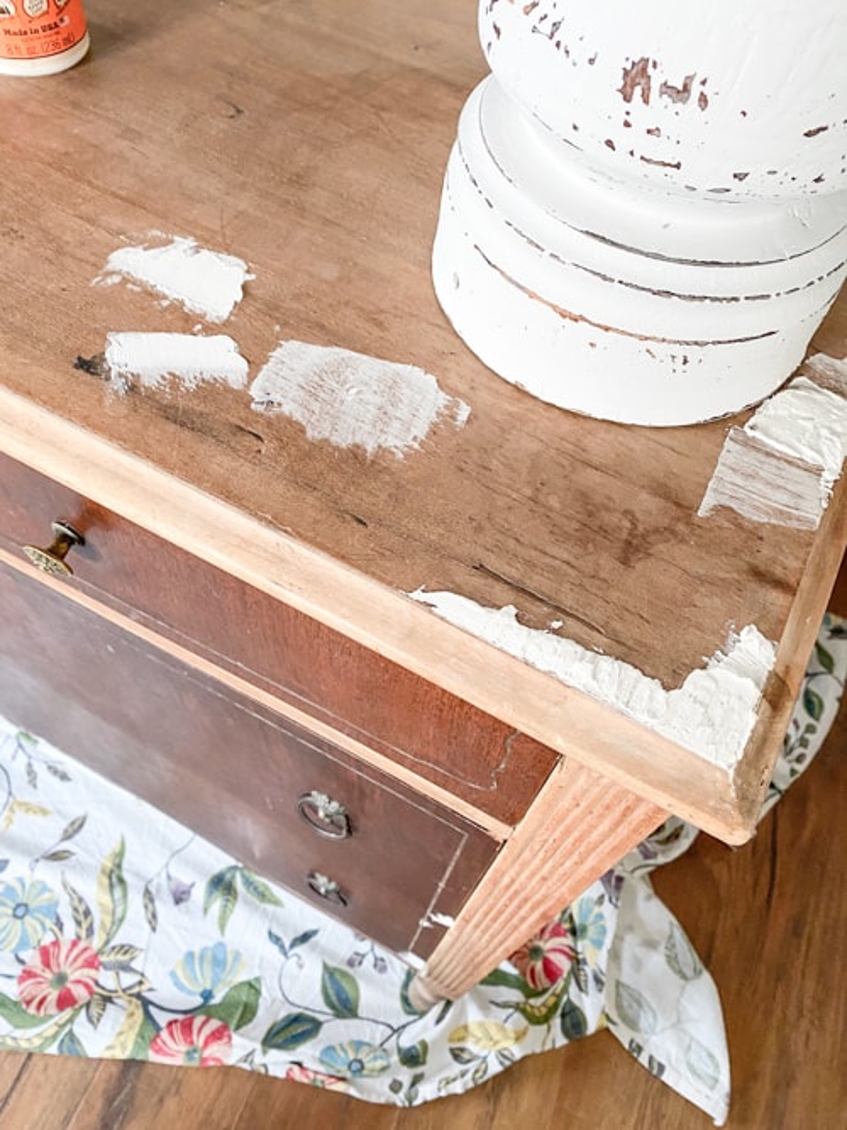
Between the carved wooden leg seen at x=536, y=875 and the spot at pixel x=798, y=261, what's closest to the camera? Answer in a sentence.
=> Between the carved wooden leg seen at x=536, y=875 and the spot at pixel x=798, y=261, the lens is nearest to the spot at pixel x=798, y=261.
Find the depth of the spot at pixel x=215, y=97. Answer in centimetres. No need to be exact. Answer in a sentence.
=> The spot at pixel x=215, y=97 has a depth from the camera of 141 cm.
Less than 200 cm between the lens and the spot at pixel x=669, y=368?
=> Yes
How far does the camera sit from the spot at pixel x=646, y=136 in centimetres? No need to be exact. Answer in a sentence.
=> The distance from the camera to the spot at pixel x=646, y=136 is 99 cm.
